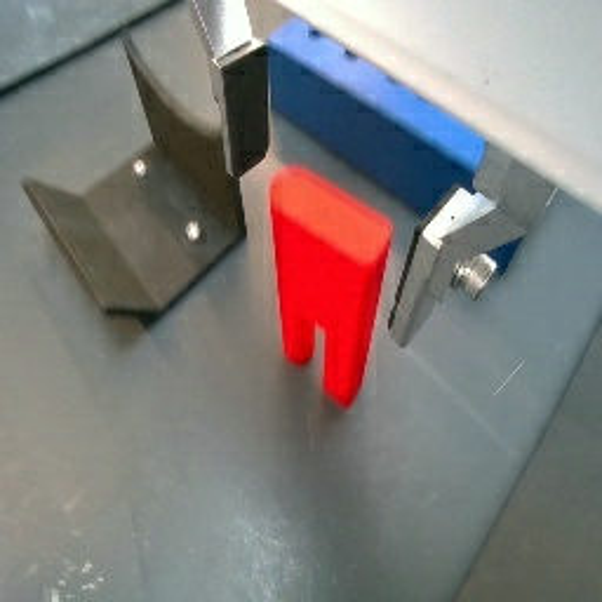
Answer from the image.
Prompt: What's the distance from my viewpoint to pixel x=499, y=584?
(A) 6.4 inches (B) 10.5 inches (C) 3.9 inches (D) 2.4 inches
Response: (A)

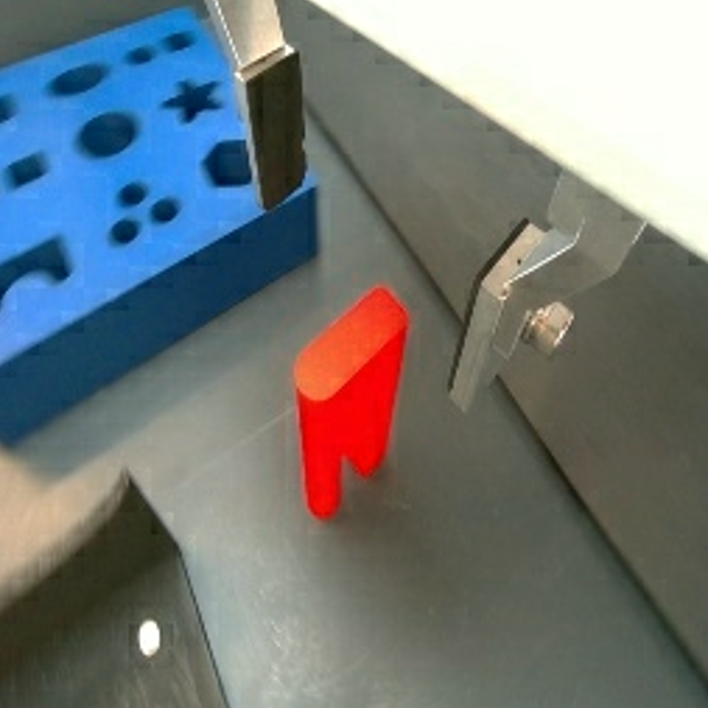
Prompt: What's the distance from my viewpoint to pixel x=421, y=230?
(A) 12.9 inches (B) 8.3 inches (C) 5.3 inches (D) 3.4 inches
Response: (A)

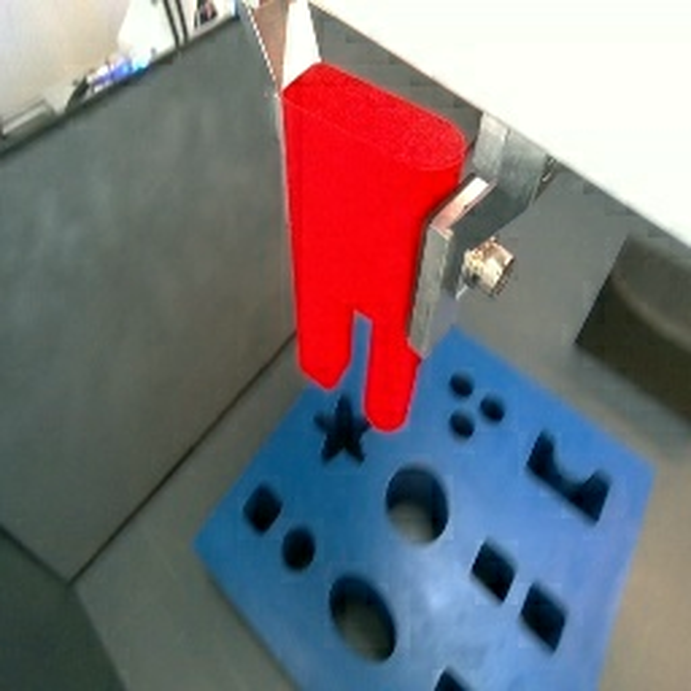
Prompt: What's the distance from my viewpoint to pixel x=659, y=314?
(A) 7.6 inches (B) 23.8 inches (C) 11.1 inches (D) 16.2 inches
Response: (D)

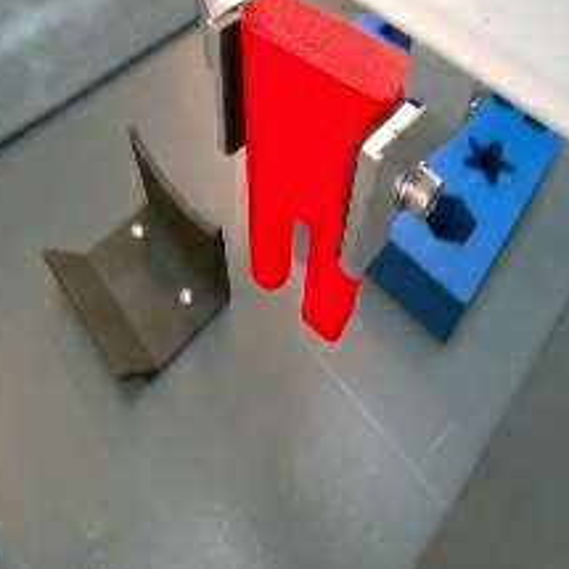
Prompt: What's the distance from my viewpoint to pixel x=377, y=527?
(A) 21.9 inches (B) 41.8 inches (C) 6.0 inches (D) 11.5 inches
Response: (D)

